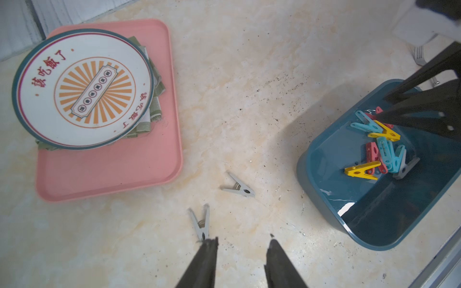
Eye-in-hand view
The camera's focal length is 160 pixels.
Which object has less sideways clearance from the picture's left border, the teal-blue clothespin @ (370, 127) or the grey clothespin @ (242, 189)? Answer: The grey clothespin.
Does the right side of the frame lie nearer to the teal-blue clothespin @ (370, 127) than the left side does? Answer: Yes.
If a printer prints this photo starting from its top edge, which of the teal-blue clothespin @ (370, 127) or the grey clothespin @ (242, 189) gets printed first? Answer: The teal-blue clothespin.
